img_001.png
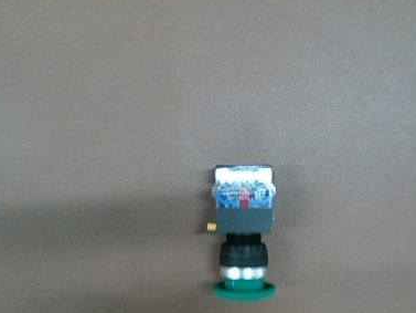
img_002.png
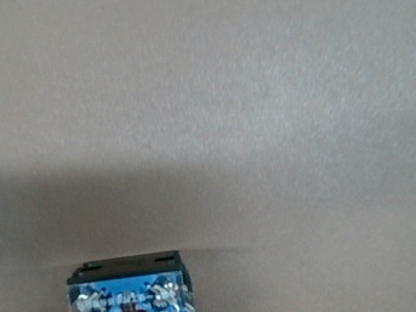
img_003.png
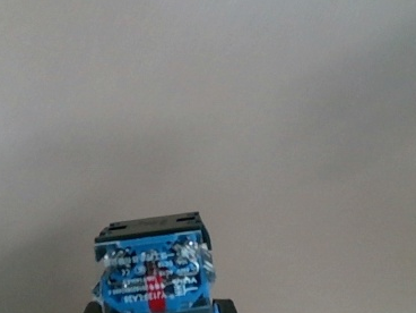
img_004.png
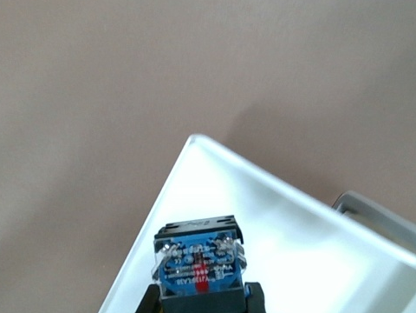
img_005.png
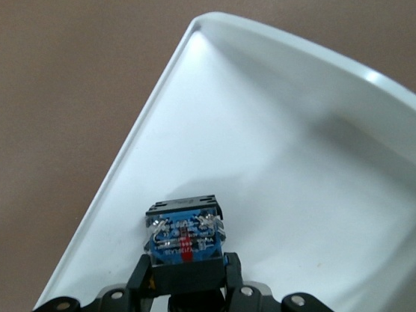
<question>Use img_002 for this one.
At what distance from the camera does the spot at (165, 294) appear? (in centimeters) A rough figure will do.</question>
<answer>approximately 14 cm</answer>
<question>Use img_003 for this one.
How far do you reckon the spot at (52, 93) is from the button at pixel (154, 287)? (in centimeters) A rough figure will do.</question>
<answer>approximately 23 cm</answer>
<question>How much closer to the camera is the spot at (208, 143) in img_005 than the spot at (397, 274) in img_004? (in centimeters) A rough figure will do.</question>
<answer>11 cm</answer>
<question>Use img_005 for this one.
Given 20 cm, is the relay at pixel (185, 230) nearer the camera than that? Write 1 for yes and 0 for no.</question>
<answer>1</answer>
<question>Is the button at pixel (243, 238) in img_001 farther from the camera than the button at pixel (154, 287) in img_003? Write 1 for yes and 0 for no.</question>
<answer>1</answer>
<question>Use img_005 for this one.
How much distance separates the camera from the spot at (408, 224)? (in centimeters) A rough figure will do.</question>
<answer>approximately 18 cm</answer>
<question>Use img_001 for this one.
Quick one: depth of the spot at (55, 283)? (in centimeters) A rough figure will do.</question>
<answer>approximately 28 cm</answer>
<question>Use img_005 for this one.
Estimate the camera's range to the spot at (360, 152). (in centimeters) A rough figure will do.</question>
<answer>approximately 17 cm</answer>
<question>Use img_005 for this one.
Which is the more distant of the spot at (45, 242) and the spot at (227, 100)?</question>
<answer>the spot at (45, 242)</answer>
